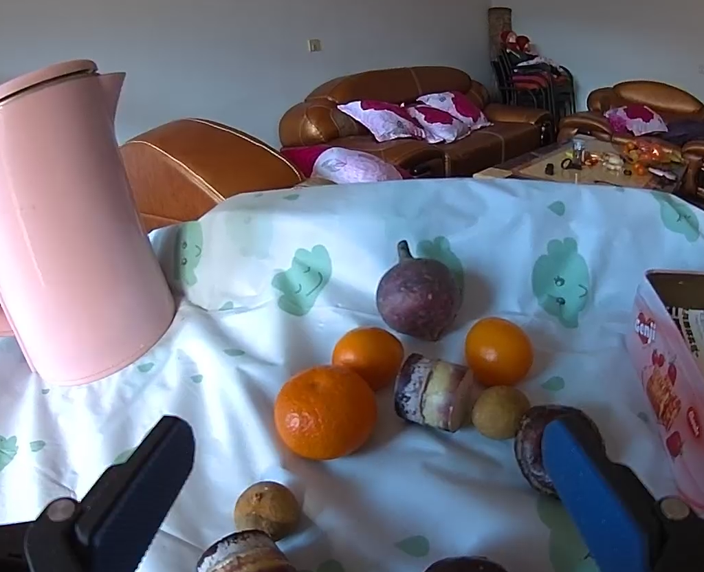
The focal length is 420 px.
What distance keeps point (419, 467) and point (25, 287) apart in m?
0.271

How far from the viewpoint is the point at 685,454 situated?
0.133 m

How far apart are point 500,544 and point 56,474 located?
0.232m

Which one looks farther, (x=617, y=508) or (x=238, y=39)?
(x=238, y=39)

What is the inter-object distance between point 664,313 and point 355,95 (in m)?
2.690

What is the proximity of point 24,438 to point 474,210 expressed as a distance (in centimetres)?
36.1

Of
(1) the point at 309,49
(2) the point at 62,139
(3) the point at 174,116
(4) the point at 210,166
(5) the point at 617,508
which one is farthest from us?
(1) the point at 309,49

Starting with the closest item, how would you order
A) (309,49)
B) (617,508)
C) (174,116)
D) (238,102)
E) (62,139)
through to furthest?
(617,508) < (62,139) < (174,116) < (238,102) < (309,49)

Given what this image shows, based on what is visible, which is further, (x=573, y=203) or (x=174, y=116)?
(x=174, y=116)

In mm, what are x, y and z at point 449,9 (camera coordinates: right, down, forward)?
(890, -2628, 3283)

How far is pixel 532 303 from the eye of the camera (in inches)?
10.50

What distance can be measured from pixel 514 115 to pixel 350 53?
1.440m

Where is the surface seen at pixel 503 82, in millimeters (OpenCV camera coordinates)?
(1483, -2032, 3643)

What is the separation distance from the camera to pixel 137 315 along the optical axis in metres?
0.281

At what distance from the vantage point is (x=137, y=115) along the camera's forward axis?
191.2cm

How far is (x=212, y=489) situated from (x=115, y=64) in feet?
7.607

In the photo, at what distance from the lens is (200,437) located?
0.663 feet

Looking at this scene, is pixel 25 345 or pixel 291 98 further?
pixel 291 98

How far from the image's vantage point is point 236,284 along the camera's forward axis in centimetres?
32.8

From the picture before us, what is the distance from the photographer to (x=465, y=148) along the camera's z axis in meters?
2.362

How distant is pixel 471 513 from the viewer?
0.493 ft

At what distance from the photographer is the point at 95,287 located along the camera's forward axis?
0.250 m

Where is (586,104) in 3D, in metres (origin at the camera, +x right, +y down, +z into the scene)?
(2.206, -1.745, 3.281)
